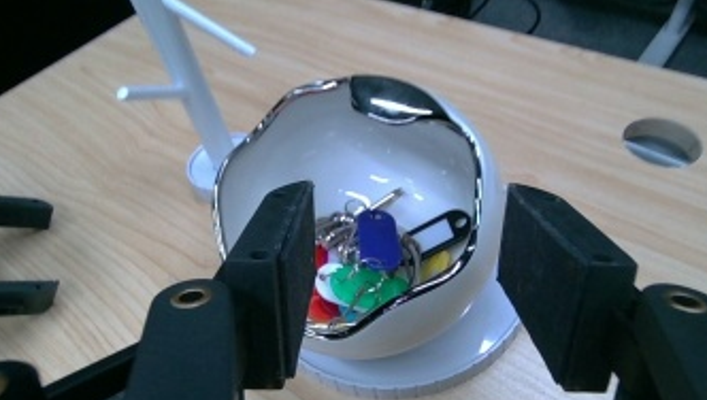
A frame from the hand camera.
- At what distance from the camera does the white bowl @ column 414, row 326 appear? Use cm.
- It's about 18.3 cm away.
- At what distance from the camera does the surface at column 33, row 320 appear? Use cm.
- It's about 29.5 cm away.
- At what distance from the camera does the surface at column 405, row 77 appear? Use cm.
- It's about 39.8 cm away.
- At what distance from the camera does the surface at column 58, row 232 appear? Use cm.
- It's about 34.0 cm away.
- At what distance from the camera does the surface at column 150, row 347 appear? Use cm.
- It's about 5.9 cm away.
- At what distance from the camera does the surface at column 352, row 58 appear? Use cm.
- It's about 42.8 cm away.
